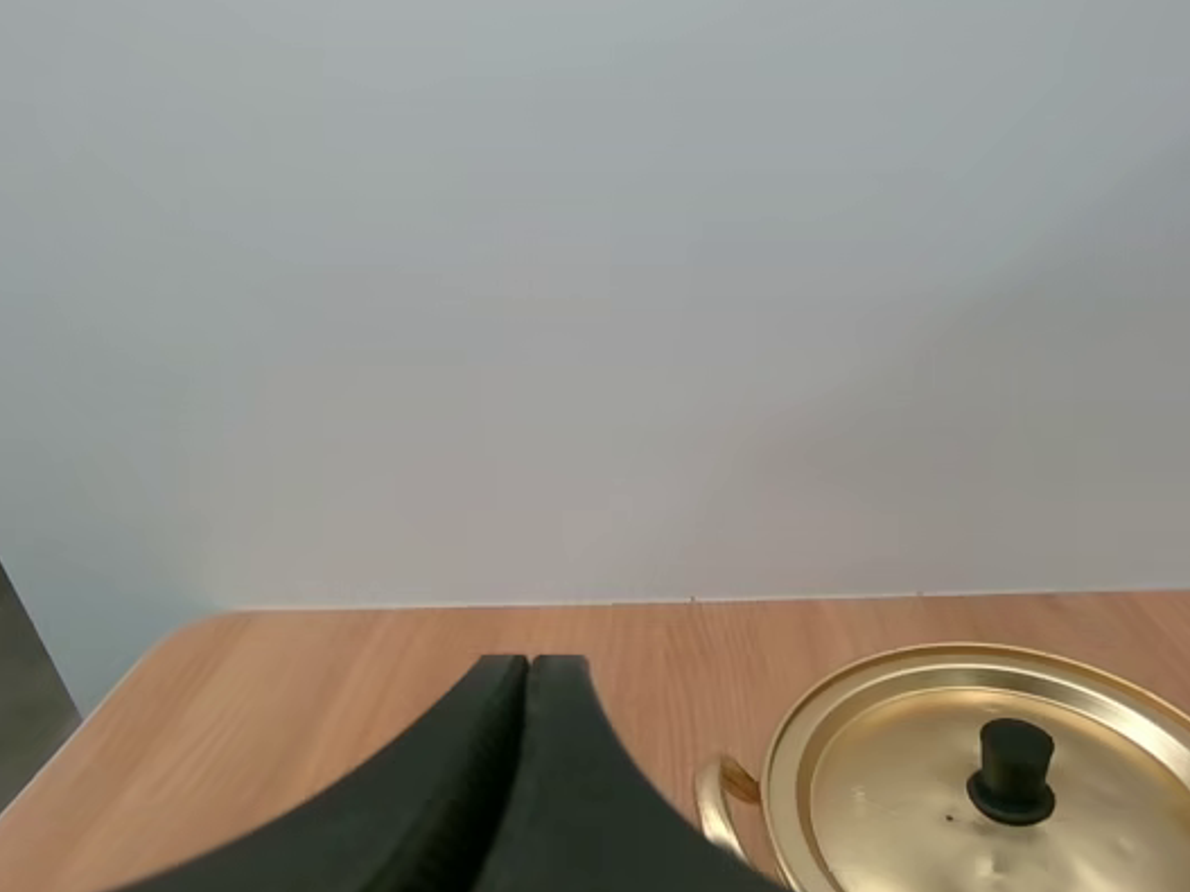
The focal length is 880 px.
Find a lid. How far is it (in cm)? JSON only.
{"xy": [1021, 836], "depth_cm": 28.4}
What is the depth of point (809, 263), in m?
0.450
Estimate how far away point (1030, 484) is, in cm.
49.9
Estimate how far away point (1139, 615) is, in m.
0.502
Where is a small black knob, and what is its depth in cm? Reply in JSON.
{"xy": [1010, 791], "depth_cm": 28.9}
